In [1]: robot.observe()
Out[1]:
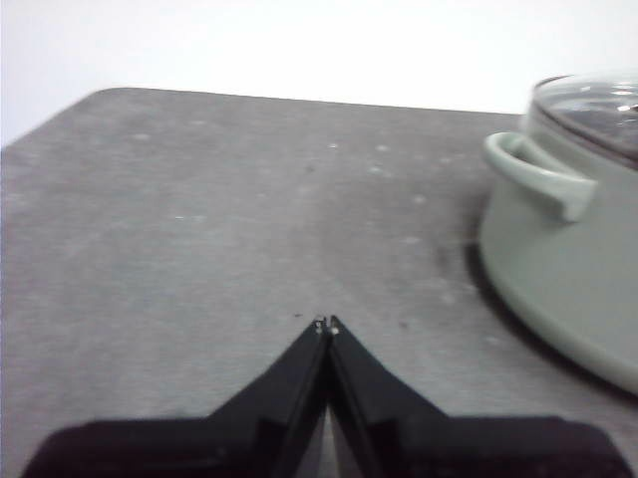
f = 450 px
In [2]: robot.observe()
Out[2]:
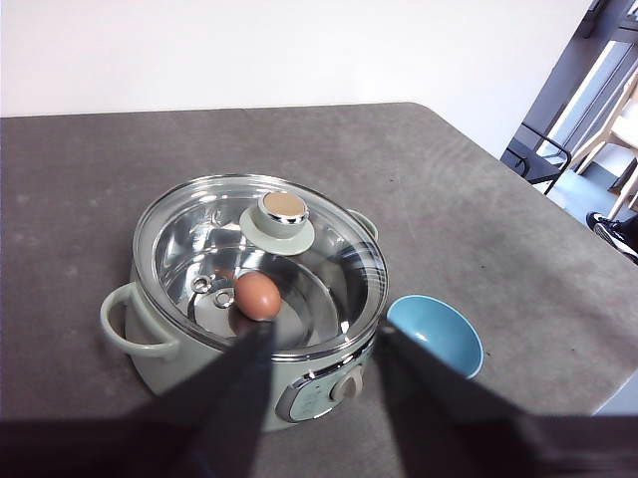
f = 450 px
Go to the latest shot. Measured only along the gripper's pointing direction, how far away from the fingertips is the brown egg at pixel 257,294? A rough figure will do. 0.30 metres.
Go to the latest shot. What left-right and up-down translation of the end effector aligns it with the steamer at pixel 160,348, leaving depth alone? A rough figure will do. Left by 0.13 metres, then down by 0.13 metres.
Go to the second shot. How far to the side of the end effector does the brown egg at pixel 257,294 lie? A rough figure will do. Left by 0.07 metres.
